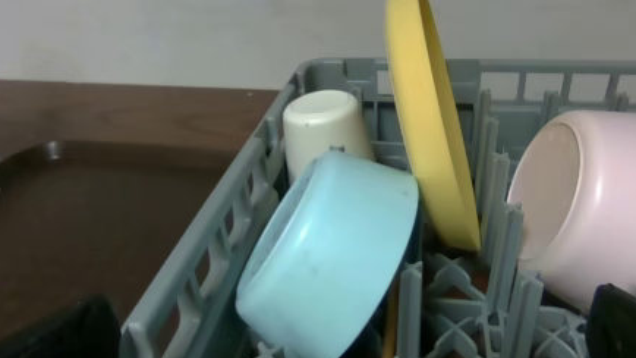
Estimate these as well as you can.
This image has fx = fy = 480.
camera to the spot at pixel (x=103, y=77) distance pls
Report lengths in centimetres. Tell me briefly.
The spot at pixel (x=103, y=77) is at a depth of 71.9 centimetres.

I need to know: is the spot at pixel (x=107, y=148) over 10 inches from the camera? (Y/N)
Y.

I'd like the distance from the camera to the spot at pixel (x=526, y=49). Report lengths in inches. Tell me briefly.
Measured from the camera, the spot at pixel (x=526, y=49) is 21.2 inches away.

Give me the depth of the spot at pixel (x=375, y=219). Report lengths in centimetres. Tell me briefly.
The range from the camera to the spot at pixel (x=375, y=219) is 21.4 centimetres.

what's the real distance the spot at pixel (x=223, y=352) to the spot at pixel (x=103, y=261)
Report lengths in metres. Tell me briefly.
The spot at pixel (x=223, y=352) and the spot at pixel (x=103, y=261) are 0.170 metres apart.

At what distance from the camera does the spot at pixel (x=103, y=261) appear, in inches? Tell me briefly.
The distance from the camera to the spot at pixel (x=103, y=261) is 14.8 inches.

